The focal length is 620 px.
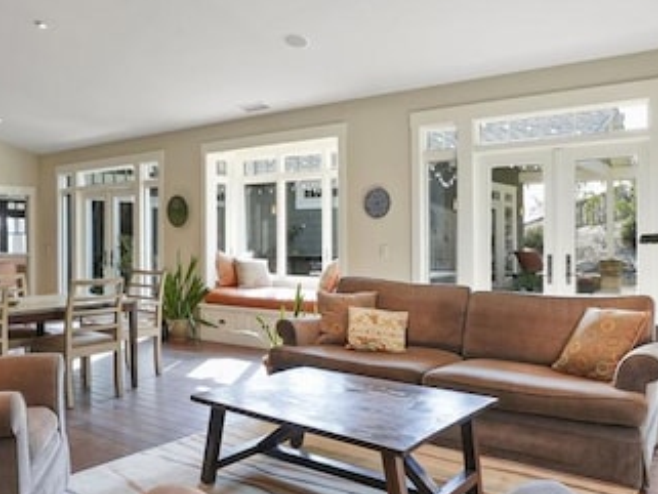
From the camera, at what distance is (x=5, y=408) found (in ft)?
6.87

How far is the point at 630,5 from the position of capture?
4.14 m

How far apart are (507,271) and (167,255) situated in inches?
174

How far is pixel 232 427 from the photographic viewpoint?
3930 mm

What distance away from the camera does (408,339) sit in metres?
4.51

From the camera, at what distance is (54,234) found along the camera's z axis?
935cm

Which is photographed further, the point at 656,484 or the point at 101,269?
the point at 101,269

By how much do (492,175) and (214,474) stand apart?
3.62 metres

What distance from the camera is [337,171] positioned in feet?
22.6

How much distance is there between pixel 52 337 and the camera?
15.3 feet

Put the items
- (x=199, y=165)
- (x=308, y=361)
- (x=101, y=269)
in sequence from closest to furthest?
(x=308, y=361) → (x=199, y=165) → (x=101, y=269)

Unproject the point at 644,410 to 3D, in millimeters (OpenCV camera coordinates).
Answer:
(1529, 799, 3123)

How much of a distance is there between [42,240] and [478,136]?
23.5 ft

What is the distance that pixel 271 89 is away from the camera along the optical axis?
20.0 ft

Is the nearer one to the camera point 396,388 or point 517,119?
point 396,388

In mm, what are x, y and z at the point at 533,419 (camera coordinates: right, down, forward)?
(1094, 928, 3412)

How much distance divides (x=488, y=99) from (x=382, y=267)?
1809 millimetres

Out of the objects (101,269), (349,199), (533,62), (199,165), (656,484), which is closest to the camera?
(656,484)

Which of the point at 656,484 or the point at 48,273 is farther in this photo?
the point at 48,273

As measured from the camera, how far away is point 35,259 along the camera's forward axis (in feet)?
31.1

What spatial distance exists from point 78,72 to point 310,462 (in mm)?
4915

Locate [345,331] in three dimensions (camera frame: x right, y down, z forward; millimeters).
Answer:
(108, 617, 4550)

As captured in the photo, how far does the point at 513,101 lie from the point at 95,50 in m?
3.78
